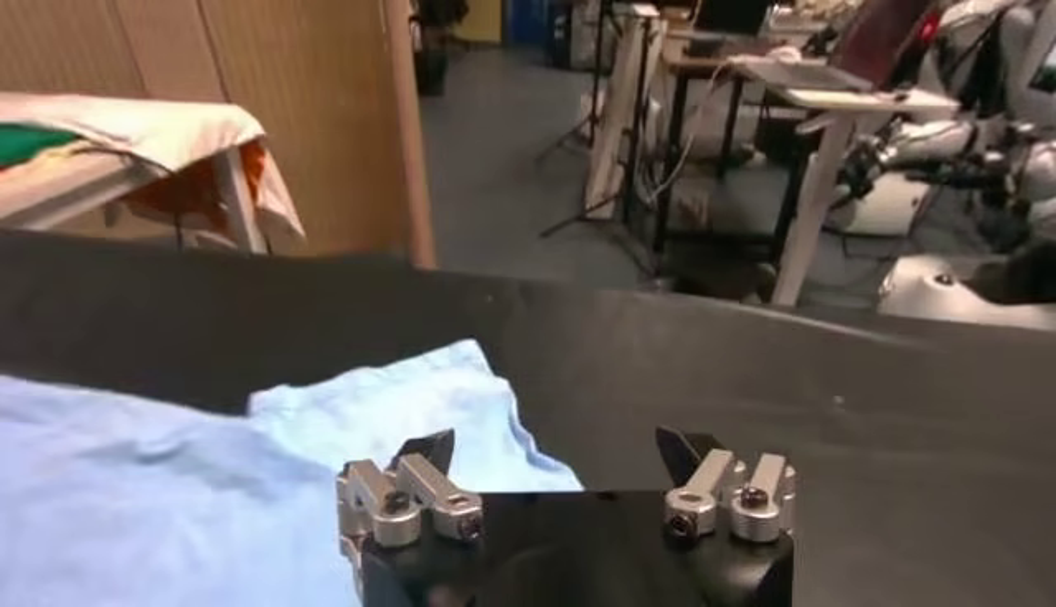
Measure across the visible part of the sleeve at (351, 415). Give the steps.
Real size ≈ 17.7 cm
Edges: (248, 415), (518, 415)
Apparent size = 518 − 248 = 270 px
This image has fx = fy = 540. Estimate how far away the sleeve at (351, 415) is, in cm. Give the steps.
Depth = focal length × real size / apparent size = 540 × 17.7 / 270 = 35.4 cm
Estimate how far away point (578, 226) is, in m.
2.54
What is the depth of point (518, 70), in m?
5.52
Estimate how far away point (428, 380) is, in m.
0.39
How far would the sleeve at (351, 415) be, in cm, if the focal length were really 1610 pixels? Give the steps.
Depth = focal length × real size / apparent size = 1610 × 17.7 / 270 = 105.5 cm
